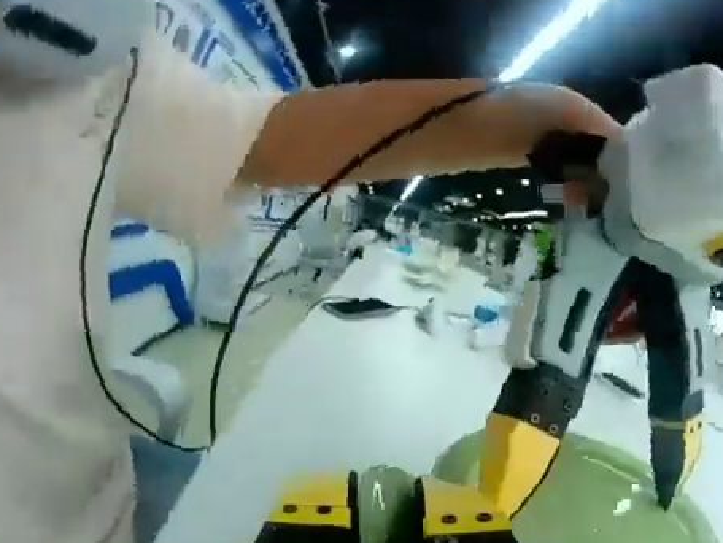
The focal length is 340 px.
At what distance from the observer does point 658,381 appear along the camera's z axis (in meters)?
0.116

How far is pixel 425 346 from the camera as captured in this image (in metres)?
0.548

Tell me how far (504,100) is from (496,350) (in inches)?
21.24

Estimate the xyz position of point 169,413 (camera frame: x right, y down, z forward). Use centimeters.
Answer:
(-27.0, 18.0, 37.6)

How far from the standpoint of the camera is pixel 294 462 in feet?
0.706

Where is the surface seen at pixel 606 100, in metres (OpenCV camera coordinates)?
(2.283, -1.812, 2.354)

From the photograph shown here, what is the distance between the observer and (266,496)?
0.574 ft

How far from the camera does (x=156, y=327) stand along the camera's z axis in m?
1.740

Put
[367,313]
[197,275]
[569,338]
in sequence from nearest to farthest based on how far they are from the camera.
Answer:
1. [569,338]
2. [367,313]
3. [197,275]

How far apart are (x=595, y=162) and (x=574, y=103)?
0.050m

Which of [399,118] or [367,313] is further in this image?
[367,313]

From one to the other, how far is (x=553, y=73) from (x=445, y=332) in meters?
3.120

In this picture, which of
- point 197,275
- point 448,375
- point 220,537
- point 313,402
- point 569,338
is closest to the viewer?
point 569,338

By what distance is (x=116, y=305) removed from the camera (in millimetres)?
1419

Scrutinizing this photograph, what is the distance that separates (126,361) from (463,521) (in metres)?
0.508

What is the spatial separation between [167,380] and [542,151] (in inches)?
19.32

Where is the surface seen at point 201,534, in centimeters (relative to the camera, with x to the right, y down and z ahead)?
(-9.7, 14.0, 12.9)

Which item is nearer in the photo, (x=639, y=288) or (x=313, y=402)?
(x=639, y=288)

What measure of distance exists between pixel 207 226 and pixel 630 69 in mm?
3259

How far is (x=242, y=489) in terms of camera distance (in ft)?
0.573

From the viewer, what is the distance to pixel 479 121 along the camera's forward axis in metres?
0.169

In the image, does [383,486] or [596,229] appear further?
[596,229]

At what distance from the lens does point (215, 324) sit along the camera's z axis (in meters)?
2.250
